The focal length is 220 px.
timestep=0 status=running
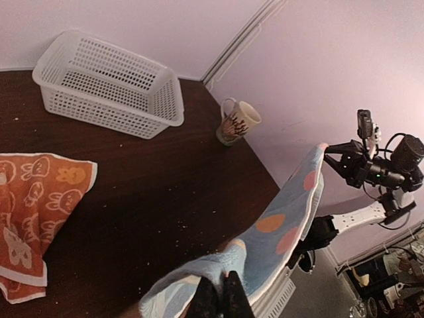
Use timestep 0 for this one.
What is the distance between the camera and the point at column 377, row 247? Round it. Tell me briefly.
Maybe 67 cm.

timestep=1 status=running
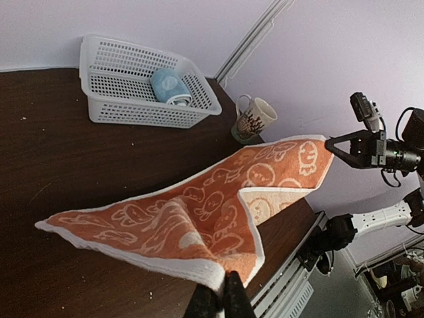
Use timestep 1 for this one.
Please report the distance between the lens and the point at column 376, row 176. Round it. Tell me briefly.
Depth: 64 cm.

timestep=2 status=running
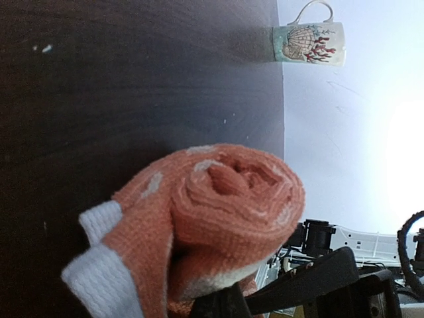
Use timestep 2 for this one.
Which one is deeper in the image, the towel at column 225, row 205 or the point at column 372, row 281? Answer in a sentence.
The point at column 372, row 281, it's more distant.

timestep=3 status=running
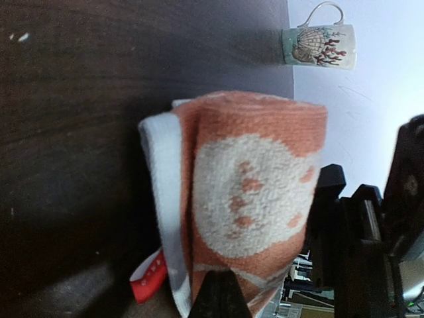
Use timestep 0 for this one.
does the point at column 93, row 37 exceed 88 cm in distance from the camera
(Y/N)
N

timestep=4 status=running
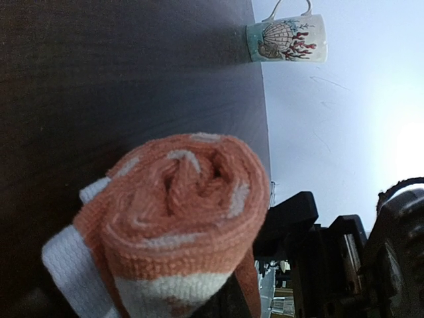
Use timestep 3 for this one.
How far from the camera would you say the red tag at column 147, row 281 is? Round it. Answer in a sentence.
It's roughly 8 cm from the lens.

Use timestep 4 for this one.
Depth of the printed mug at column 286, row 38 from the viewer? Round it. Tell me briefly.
32 cm from the camera.

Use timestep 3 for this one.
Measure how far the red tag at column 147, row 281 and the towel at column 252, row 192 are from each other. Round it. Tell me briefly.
Around 5 cm.

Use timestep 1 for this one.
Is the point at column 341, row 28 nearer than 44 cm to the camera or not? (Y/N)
N

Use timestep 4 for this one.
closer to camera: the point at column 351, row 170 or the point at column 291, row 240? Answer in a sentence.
The point at column 291, row 240 sits closer.

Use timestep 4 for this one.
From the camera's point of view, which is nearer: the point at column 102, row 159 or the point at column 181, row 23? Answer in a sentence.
Pretty sure it's the point at column 102, row 159.

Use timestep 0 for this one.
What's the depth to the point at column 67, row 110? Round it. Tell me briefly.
Roughly 39 cm.

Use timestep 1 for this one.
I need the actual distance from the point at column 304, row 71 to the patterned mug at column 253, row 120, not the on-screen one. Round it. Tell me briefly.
31 cm or so.

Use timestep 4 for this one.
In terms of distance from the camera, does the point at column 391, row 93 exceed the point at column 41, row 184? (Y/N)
Y

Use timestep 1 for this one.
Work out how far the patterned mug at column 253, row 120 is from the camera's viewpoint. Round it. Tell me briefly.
65 cm.

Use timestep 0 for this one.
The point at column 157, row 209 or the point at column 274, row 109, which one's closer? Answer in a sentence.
The nearer one is the point at column 157, row 209.

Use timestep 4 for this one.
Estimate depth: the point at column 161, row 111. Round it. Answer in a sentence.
I'd estimate 12 cm.

